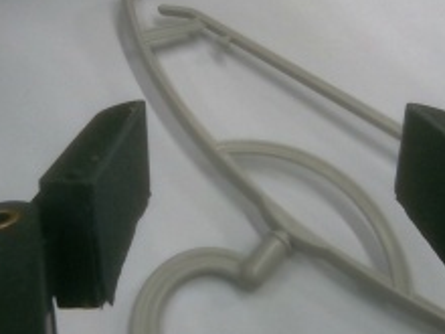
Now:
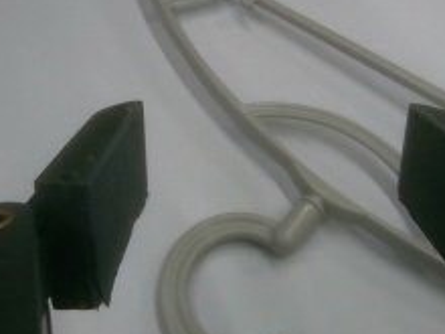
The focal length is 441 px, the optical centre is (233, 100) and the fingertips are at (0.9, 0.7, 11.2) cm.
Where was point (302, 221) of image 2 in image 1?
[269, 255]
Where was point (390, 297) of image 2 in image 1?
[353, 329]
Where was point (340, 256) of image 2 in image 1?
[306, 288]
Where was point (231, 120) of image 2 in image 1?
[205, 156]
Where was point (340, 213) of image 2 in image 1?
[306, 247]
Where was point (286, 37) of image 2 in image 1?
[260, 75]
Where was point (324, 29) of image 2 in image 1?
[296, 68]
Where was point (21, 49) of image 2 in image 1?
[3, 84]
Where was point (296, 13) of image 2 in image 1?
[270, 52]
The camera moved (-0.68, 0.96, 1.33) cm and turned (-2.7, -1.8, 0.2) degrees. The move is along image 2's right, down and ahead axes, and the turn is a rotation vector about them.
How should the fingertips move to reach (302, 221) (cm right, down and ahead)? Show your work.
Same point in image 1: (269, 255)
Lens distortion: small
Without the rotation = (269, 255) rotated by (2.7, 1.8, -0.2) degrees = (283, 232)
Shift in x = 283 - 302 = -19 px
Pixels from centre = 283 - 233 = 50 px
Depth = (focal length * move right - pixels from centre * move ahead) / shift = (441 * (-0.68) - 50 * 1.33) / (-19) = (-299.88 - 66.5) / (-19) = -366.38 / (-19) = 19.3 cm
Right of the camera = (x - centre x) * depth / focal length = (302 - 233) * 19.3 / 441 = 3.0 cm
Down from the camera = (y - centre y) * depth / focal length = (221 - 100) * 19.3 / 441 = 5.3 cm
Offset = (right, down, depth) - fingertips = (3.0, 5.3, 19.3) - (0.9, 0.7, 11.2) = (2.1, 4.6, 8.1) cm
Is that point where the fingertips would close? no
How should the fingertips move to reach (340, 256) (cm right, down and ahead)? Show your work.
Same point in image 1: (306, 288)
Lens distortion: small
Without the rotation = (306, 288) rotated by (2.7, 1.8, -0.2) degrees = (319, 265)
Shift in x = 319 - 340 = -21 px
Pixels from centre = 319 - 233 = 86 px
Depth = (focal length * move right - pixels from centre * move ahead) / shift = (441 * (-0.68) - 86 * 1.33) / (-21) = (-299.88 - 114.38) / (-21) = -414.26 / (-21) = 19.7 cm
Right of the camera = (x - centre x) * depth / focal length = (340 - 233) * 19.7 / 441 = 4.8 cm
Down from the camera = (y - centre y) * depth / focal length = (256 - 100) * 19.7 / 441 = 7.0 cm
Offset = (right, down, depth) - fingertips = (4.8, 7.0, 19.7) - (0.9, 0.7, 11.2) = (3.9, 6.3, 8.5) cm
Is that point where the fingertips would close? no
